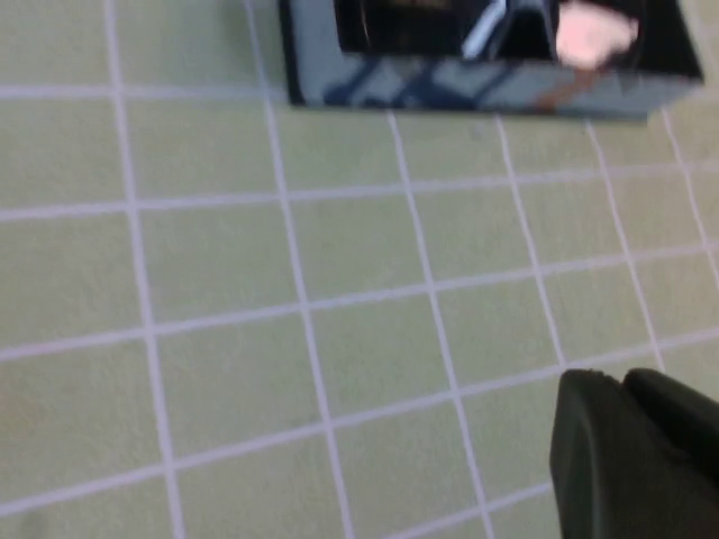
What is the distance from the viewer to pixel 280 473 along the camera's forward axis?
0.664 feet

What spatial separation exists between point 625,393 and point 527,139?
183 millimetres

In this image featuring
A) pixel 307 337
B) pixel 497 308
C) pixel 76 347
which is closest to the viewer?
pixel 76 347

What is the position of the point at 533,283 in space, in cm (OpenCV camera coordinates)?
(6.6, 0.2, 25.2)

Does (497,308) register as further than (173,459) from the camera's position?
Yes

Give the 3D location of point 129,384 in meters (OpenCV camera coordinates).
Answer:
(-0.064, 0.030, 0.193)

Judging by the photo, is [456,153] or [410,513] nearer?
[410,513]

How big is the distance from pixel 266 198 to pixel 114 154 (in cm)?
4.8

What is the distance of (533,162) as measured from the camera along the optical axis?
0.872 feet

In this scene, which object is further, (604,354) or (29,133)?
(604,354)

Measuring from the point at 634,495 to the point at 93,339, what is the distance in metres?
0.157

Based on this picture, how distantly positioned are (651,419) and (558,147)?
0.648 ft

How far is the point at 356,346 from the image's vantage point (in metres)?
0.221

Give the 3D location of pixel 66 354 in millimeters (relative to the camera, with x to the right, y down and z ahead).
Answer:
(-79, 21, 188)

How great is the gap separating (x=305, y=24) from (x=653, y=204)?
0.526 feet

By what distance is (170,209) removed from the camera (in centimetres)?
20.9

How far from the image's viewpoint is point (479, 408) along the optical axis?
232 millimetres

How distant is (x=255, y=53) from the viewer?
0.770 ft

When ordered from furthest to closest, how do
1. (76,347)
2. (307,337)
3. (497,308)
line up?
(497,308), (307,337), (76,347)

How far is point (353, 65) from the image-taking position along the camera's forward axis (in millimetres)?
222

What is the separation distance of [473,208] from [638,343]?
8.4 centimetres

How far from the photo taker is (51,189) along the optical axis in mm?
198

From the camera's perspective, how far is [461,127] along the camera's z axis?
257mm
